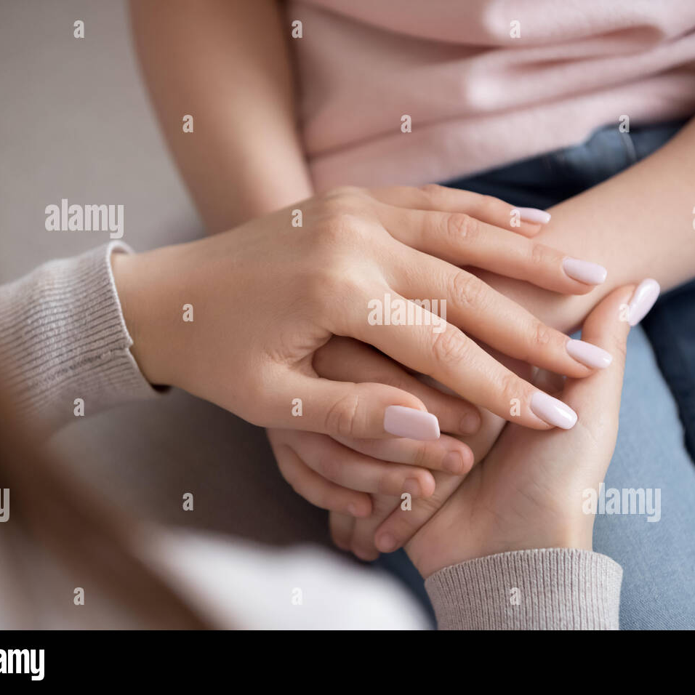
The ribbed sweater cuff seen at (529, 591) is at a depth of 0.37 meters.
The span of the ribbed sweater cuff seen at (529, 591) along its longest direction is 0.08 meters.
